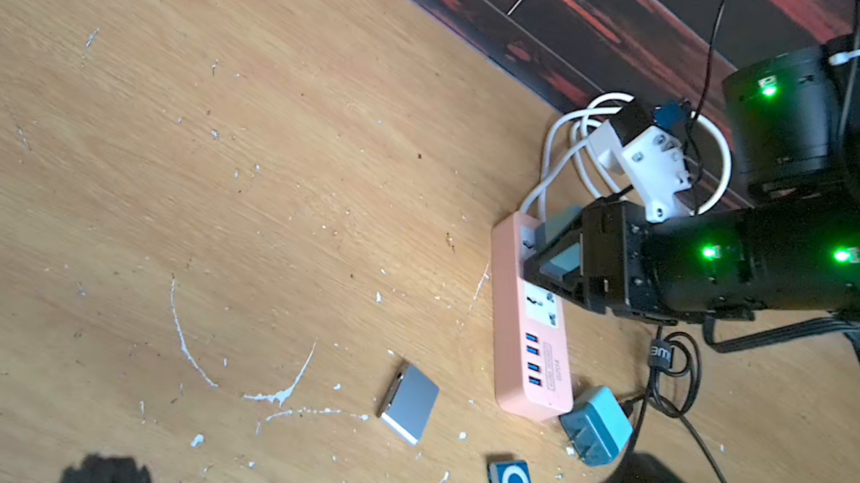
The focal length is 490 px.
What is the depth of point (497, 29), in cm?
57.5
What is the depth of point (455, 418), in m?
0.34
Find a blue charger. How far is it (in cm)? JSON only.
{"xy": [596, 425], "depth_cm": 36.1}
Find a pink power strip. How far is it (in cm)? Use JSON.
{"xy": [528, 317], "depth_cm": 37.7}
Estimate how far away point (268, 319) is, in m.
0.31
